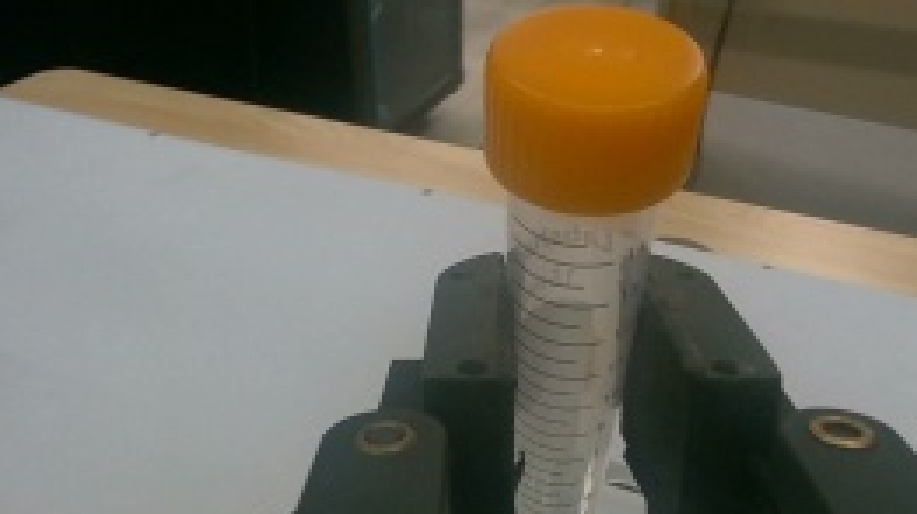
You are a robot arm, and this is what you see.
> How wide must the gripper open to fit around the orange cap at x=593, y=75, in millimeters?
19 millimeters
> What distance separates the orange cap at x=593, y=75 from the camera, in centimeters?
6.7 centimeters
